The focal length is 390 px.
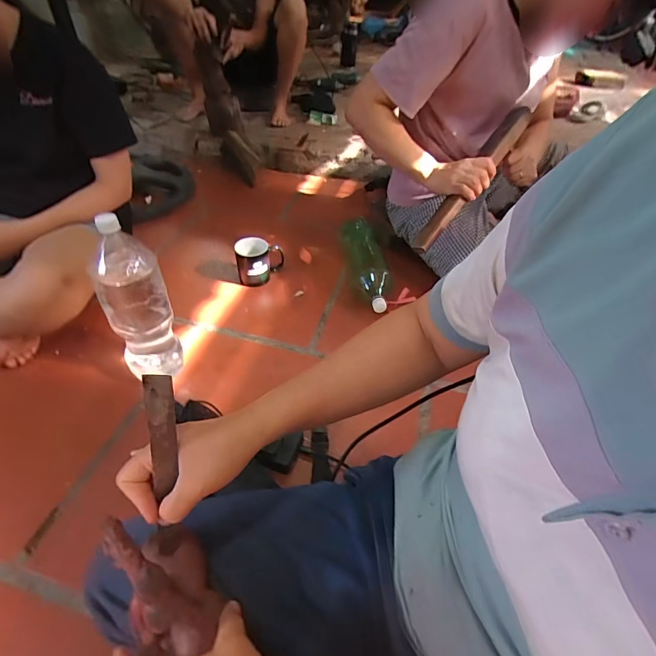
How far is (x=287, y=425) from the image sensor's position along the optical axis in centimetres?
34.5

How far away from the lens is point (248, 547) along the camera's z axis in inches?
15.74

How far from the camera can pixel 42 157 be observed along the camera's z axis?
86.2cm

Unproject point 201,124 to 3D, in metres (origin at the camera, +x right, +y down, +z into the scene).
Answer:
(-0.494, -0.795, 1.539)

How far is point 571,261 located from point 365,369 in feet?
0.636

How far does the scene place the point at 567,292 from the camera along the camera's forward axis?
21.5 cm

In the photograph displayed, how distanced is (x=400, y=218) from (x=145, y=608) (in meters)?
0.912

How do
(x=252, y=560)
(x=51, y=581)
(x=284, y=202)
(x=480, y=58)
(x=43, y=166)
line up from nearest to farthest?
(x=252, y=560) → (x=51, y=581) → (x=480, y=58) → (x=43, y=166) → (x=284, y=202)

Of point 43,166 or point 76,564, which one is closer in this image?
point 76,564

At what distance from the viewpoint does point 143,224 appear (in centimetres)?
113.1

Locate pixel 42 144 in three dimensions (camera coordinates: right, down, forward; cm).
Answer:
(-61.6, -39.6, 85.0)

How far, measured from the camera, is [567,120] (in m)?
1.802

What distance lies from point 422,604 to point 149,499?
0.778 feet

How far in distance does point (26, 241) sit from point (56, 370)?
0.290m

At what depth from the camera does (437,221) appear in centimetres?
75.4

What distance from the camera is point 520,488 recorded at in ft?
0.731

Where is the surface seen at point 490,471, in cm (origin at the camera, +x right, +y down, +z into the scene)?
(9.8, 8.7, 23.8)

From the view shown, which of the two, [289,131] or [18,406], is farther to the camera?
[289,131]

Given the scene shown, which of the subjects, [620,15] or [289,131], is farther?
[289,131]

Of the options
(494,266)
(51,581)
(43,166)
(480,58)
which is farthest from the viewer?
(43,166)

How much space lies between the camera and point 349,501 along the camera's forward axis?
0.429 metres

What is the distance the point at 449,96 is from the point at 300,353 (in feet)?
1.968

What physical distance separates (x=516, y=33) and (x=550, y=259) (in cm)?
78.9
